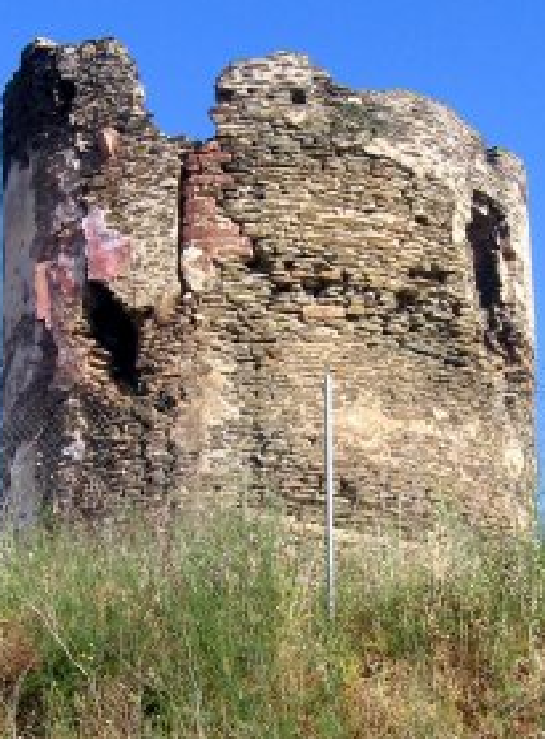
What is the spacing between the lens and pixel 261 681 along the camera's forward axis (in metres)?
7.60

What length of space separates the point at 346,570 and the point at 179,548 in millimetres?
830

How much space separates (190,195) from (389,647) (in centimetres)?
482

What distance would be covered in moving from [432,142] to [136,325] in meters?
2.41

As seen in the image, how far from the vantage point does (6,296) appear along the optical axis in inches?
506

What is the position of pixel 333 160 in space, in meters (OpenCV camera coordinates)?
(0.40, -1.37, 12.14)

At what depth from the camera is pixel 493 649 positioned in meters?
7.79

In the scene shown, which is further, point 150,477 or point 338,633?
point 150,477

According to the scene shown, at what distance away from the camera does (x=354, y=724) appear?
24.1 ft

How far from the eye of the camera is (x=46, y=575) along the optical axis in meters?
8.92

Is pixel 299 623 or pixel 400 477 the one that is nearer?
pixel 299 623

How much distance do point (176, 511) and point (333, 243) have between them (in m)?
2.15

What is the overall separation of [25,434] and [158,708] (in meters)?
4.89

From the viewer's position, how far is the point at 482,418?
1223 centimetres

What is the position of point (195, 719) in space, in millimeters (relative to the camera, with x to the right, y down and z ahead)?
(-310, 1404, 7364)

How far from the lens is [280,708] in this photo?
743cm

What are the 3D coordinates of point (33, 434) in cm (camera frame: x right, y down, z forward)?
(-158, 43, 1223)

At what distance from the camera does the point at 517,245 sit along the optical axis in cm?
1313

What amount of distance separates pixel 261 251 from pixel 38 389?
176cm

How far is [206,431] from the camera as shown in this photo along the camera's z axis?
11.5 m
